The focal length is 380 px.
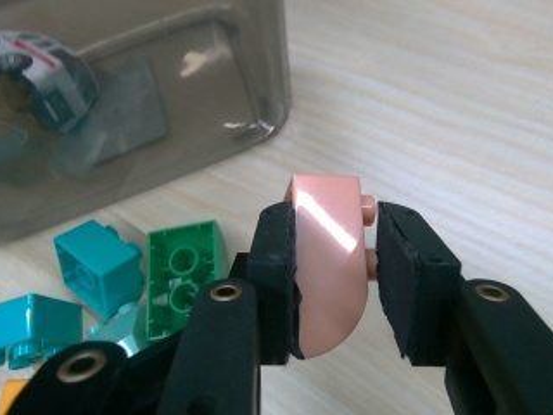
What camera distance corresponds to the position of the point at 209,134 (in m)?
0.218

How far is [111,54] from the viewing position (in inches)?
10.22

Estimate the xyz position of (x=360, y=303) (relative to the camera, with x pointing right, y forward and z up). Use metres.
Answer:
(0.021, 0.093, -0.024)

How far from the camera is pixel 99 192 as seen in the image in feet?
0.700

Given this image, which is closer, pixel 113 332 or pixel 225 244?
pixel 113 332

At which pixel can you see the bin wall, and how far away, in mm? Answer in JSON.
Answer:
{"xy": [33, 73], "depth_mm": 201}

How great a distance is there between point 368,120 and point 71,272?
0.170m

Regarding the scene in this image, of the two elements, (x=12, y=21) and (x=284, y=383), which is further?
(x=12, y=21)

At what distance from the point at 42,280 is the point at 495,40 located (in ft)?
0.939

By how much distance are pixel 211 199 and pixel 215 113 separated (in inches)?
2.18

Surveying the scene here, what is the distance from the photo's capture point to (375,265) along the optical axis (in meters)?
0.099

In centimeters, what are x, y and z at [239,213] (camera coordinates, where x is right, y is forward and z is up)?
(-1.9, 19.8, -0.3)

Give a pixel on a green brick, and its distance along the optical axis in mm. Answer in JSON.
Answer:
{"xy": [182, 272], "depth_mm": 167}

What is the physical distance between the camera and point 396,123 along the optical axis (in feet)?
0.663

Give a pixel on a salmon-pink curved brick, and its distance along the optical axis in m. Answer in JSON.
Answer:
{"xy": [327, 277], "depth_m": 0.094}

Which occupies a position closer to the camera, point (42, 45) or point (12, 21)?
point (42, 45)

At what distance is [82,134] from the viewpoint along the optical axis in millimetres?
235

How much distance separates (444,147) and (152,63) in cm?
18.9

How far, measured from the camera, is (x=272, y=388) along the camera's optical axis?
6.33 inches

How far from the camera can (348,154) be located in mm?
200
